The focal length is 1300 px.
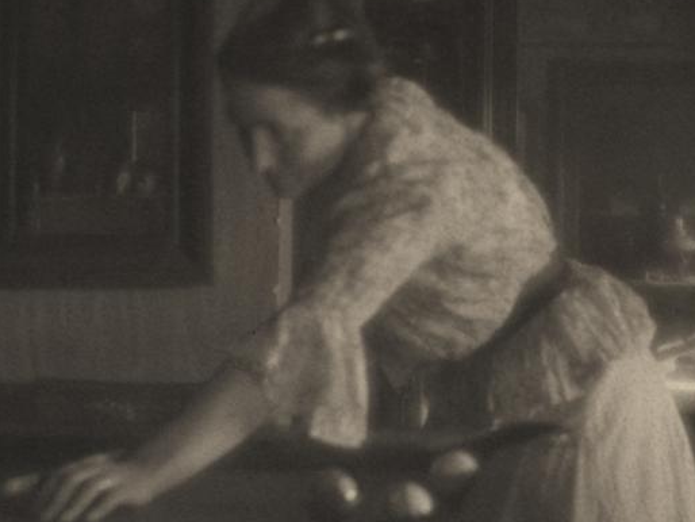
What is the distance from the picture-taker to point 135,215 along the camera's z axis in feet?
7.90

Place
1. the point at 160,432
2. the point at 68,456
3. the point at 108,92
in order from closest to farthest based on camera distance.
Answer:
1. the point at 160,432
2. the point at 68,456
3. the point at 108,92

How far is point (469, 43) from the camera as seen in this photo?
3.26 meters

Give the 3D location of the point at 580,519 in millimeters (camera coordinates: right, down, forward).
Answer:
(236, 263, 1298)

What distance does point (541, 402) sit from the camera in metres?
1.73

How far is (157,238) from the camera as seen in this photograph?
7.86 ft

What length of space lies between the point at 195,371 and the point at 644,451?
104cm

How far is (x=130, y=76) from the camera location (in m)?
2.42

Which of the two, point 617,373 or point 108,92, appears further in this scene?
point 108,92

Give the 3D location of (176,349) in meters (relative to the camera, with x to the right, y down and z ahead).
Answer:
(-0.32, 0.17, 2.49)

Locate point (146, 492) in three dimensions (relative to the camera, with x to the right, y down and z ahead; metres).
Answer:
(-0.20, 0.23, 1.33)

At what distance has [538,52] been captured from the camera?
3.66 meters

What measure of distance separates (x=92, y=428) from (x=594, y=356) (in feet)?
2.18

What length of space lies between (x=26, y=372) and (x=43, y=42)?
611 mm

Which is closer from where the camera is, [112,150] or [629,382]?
[629,382]

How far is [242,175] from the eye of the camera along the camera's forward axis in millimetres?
2404

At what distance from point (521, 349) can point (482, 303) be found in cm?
8

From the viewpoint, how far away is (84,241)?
242 cm

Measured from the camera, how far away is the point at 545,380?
1.73 m

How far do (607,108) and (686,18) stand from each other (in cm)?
40

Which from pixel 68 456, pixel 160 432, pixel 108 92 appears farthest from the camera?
pixel 108 92

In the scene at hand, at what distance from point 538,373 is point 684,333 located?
1893mm

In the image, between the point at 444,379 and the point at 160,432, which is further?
the point at 444,379
